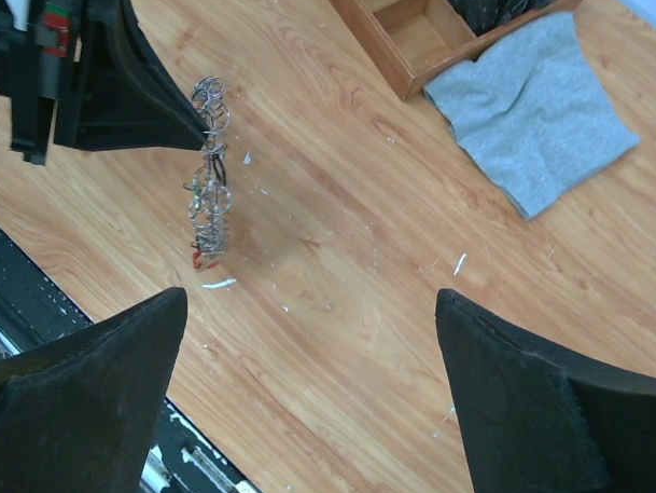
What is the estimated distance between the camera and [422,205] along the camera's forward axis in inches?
17.88

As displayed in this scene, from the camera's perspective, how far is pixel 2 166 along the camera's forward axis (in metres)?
0.437

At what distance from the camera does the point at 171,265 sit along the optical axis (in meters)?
0.425

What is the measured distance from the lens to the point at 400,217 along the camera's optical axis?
450mm

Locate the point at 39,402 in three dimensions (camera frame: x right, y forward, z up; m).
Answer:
(-0.051, 0.073, -0.028)

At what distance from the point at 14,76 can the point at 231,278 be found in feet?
0.895

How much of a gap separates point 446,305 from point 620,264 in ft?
1.380

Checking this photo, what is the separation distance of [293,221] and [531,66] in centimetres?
31.6

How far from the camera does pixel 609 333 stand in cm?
43.5

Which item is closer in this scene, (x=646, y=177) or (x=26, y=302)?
(x=26, y=302)

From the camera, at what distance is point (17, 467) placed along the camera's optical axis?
0.227ft

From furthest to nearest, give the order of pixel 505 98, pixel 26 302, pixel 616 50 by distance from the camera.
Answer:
1. pixel 616 50
2. pixel 505 98
3. pixel 26 302

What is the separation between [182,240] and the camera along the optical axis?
431 millimetres

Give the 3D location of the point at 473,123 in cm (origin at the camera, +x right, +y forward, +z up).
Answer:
(15.9, 45.6, 13.4)

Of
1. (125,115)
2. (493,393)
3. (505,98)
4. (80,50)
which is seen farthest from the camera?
(505,98)

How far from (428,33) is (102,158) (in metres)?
0.398

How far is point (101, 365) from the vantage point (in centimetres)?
9.3

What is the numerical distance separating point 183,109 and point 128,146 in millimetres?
41

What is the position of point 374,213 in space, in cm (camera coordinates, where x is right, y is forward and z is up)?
(4.9, 44.9, 3.6)

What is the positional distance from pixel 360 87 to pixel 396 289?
0.234 meters

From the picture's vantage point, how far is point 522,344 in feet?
0.305

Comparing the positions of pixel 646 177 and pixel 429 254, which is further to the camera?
pixel 646 177

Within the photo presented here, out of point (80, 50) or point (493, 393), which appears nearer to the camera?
point (493, 393)
